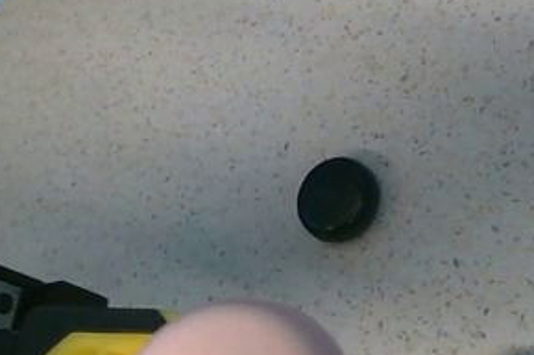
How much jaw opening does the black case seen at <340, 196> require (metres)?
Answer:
Around 0.047 metres
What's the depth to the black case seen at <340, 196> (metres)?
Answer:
Around 0.402 metres
